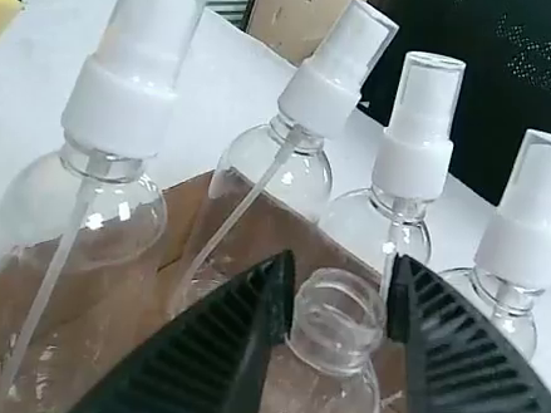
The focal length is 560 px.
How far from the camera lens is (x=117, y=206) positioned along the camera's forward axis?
143 mm

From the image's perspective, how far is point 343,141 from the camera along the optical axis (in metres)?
0.402

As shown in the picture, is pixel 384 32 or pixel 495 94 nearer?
pixel 384 32

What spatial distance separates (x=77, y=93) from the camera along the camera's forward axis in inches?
5.14

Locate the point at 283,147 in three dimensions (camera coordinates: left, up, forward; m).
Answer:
(-0.002, 0.019, 0.186)

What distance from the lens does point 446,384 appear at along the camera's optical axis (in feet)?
0.291

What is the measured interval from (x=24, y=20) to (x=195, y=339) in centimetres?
33.2

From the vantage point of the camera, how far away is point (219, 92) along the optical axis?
0.391m

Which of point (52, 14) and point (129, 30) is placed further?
point (52, 14)

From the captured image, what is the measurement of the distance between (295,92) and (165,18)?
59mm

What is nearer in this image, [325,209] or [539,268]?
[539,268]

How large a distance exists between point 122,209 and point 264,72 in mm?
317

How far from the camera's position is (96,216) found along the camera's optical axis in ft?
0.465

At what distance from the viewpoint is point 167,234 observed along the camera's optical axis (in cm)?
24.7

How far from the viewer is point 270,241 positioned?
204 millimetres

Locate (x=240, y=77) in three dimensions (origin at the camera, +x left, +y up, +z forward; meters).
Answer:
(0.026, 0.095, 0.419)

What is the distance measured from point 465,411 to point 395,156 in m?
0.110
